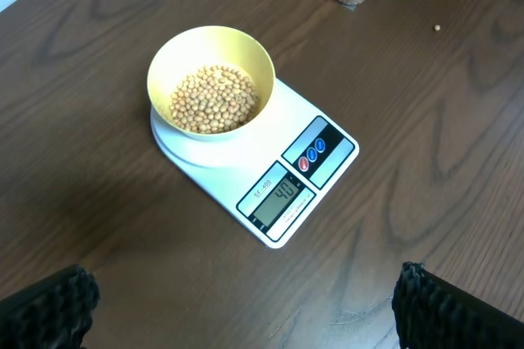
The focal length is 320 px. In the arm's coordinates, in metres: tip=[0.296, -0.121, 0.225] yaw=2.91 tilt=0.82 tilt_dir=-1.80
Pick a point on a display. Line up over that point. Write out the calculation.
Display: at (277, 202)
Where the gripper would land: (245, 291)
Gap right in the picture ≈ 0.030 m
Gap up in the picture ≈ 0.086 m
Picture right, in the arm's axes = (cos(yaw), sin(yaw)) = (cos(2.91), sin(2.91)) = (-0.973, 0.230)
Picture up, in the arm's axes = (-sin(yaw), cos(yaw)) = (-0.230, -0.973)
Move = gap right · picture right + gap up · picture up = 0.030 · (-0.973, 0.230) + 0.086 · (-0.230, -0.973) = (-0.049, -0.077) m
Goal = tip + move = (0.296, -0.121) + (-0.049, -0.077) = (0.247, -0.198) m
Length of the move = √((-0.049)² + (-0.077)²) = 0.091 m
Lined up before moving (within 0.02 m)? 0.091 ≥ 0.02, so no
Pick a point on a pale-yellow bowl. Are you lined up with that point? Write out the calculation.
Pale-yellow bowl: at (208, 45)
Where the gripper would land: (245, 291)
Gap right in the picture ≈ -0.043 m
Gap up in the picture ≈ 0.238 m
Picture right, in the arm's axes = (cos(yaw), sin(yaw)) = (cos(2.91), sin(2.91)) = (-0.973, 0.230)
Picture up, in the arm's axes = (-sin(yaw), cos(yaw)) = (-0.230, -0.973)
Move = gap right · picture right + gap up · picture up = -0.043 · (-0.973, 0.230) + 0.238 · (-0.230, -0.973) = (-0.013, -0.241) m
Goal = tip + move = (0.296, -0.121) + (-0.013, -0.241) = (0.283, -0.362) m
Length of the move = √((-0.013)² + (-0.241)²) = 0.241 m
Lined up (within 0.02 m)? 0.241 ≥ 0.02, so no
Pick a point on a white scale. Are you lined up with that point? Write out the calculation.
White scale: at (268, 173)
Where the gripper would land: (245, 291)
Gap right in the picture ≈ 0.021 m
Gap up in the picture ≈ 0.116 m
Picture right, in the arm's axes = (cos(yaw), sin(yaw)) = (cos(2.91), sin(2.91)) = (-0.973, 0.230)
Picture up, in the arm's axes = (-sin(yaw), cos(yaw)) = (-0.230, -0.973)
Move = gap right · picture right + gap up · picture up = 0.021 · (-0.973, 0.230) + 0.116 · (-0.230, -0.973) = (-0.047, -0.108) m
Goal = tip + move = (0.296, -0.121) + (-0.047, -0.108) = (0.249, -0.229) m
Length of the move = √((-0.047)² + (-0.108)²) = 0.118 m
Lined up (within 0.02 m)? 0.118 ≥ 0.02, so no
